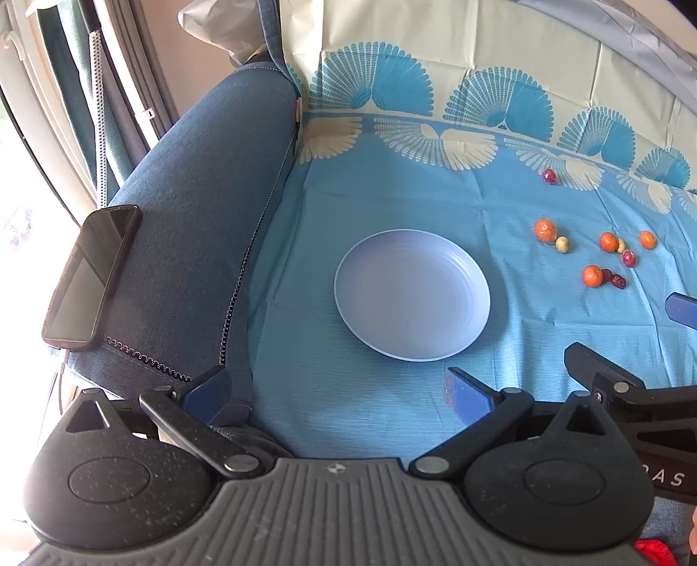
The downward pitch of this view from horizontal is 55 deg.
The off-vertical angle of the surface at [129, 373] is 50 deg.
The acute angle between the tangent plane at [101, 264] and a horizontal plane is 9 deg.
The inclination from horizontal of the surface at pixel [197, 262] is 63 deg.
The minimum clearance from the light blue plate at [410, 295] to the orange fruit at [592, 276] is 19 centimetres.
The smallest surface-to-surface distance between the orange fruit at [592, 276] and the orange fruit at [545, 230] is 7 centimetres.
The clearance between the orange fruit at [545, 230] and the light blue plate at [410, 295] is 15 centimetres.
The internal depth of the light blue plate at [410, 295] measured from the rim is 2 centimetres.
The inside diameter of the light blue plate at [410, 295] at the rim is 18 centimetres.
